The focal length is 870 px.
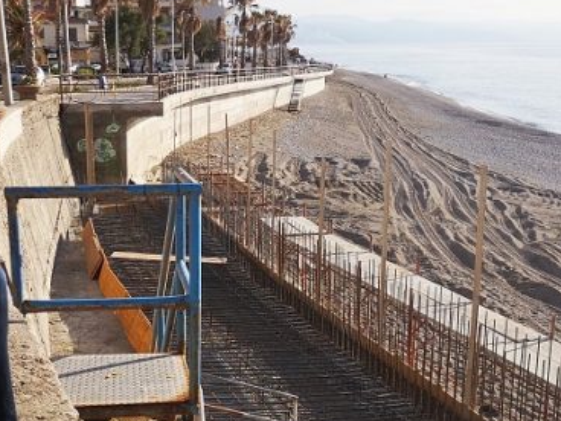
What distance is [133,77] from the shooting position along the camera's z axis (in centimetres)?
5432

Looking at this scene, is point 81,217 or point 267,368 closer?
point 267,368

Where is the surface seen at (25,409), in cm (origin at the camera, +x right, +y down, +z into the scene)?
(-92, 71, 301)

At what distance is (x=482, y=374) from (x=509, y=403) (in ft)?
1.96

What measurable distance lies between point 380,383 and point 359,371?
24.3 inches

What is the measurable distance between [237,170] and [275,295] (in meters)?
19.8

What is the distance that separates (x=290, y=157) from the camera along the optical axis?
140 ft

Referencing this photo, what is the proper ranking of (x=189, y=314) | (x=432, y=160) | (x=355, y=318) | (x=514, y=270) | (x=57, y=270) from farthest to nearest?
(x=432, y=160)
(x=514, y=270)
(x=57, y=270)
(x=355, y=318)
(x=189, y=314)

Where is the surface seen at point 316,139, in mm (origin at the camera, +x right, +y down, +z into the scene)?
(1986, -4004, 50840)

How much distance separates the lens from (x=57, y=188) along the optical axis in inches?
161

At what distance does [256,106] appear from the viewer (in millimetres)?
59041

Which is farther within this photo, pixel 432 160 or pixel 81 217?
pixel 432 160

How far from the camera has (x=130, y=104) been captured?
2809 centimetres

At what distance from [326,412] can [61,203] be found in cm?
918

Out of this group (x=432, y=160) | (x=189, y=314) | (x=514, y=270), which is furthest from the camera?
(x=432, y=160)

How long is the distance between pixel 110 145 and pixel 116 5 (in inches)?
1257

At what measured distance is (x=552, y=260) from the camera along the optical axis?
25759 mm

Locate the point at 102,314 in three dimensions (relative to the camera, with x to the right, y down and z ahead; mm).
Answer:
(-2813, 1646, 13541)

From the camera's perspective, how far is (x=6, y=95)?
64.7ft

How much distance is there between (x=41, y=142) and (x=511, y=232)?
52.7 feet

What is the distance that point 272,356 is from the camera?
14.2 m

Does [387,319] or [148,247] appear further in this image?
[148,247]

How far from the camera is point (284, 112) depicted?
212 feet
